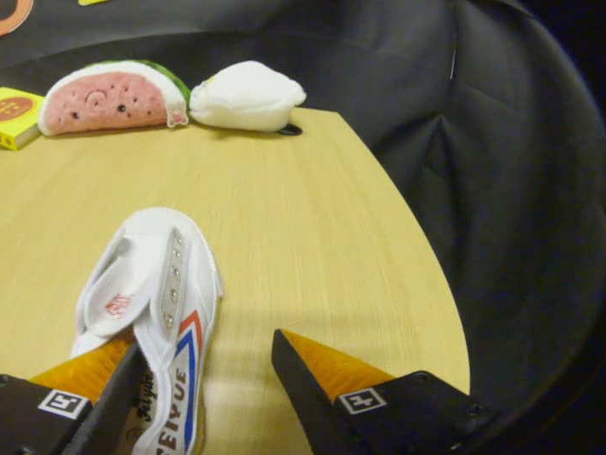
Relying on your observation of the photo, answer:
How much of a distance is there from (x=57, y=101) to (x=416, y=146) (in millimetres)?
986

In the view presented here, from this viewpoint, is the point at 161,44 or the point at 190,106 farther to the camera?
the point at 161,44

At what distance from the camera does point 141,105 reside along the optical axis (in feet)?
1.150

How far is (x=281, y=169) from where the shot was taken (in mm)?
365

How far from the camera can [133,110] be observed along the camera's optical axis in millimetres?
351

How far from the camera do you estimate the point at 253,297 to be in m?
0.210

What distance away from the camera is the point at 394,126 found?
790 mm

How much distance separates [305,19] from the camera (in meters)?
0.510

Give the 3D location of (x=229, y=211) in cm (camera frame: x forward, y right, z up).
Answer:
(28.3, -7.7, 2.0)

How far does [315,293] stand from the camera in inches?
8.94

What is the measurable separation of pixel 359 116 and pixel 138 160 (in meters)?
0.649

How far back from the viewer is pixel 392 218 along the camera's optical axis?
1.088 ft

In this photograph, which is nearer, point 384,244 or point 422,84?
point 384,244

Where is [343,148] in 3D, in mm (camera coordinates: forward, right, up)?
(455, 77, 152)

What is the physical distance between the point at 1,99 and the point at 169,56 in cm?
46.2

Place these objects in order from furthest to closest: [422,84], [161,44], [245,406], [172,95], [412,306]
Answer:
[422,84], [161,44], [172,95], [412,306], [245,406]

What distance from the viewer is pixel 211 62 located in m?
0.549

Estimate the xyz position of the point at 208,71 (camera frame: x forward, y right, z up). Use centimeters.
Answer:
(56.6, -20.9, 46.1)

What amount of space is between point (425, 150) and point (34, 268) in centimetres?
100.2

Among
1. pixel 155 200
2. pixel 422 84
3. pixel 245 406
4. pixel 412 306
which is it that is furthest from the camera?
pixel 422 84

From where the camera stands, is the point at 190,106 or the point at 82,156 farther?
the point at 190,106

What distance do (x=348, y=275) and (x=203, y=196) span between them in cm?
18.5

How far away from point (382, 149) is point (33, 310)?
0.936 meters
